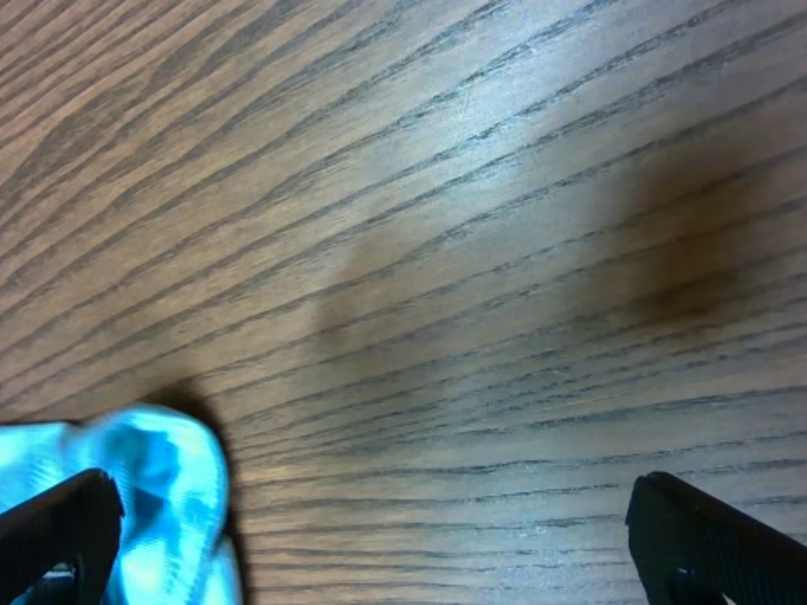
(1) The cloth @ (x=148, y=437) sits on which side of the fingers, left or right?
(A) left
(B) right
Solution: A
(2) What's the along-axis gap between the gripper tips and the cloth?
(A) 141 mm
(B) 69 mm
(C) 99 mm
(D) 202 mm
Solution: B
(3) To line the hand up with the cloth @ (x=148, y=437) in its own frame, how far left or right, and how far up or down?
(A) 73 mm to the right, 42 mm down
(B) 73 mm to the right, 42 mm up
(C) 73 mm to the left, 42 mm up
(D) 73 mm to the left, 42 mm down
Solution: D
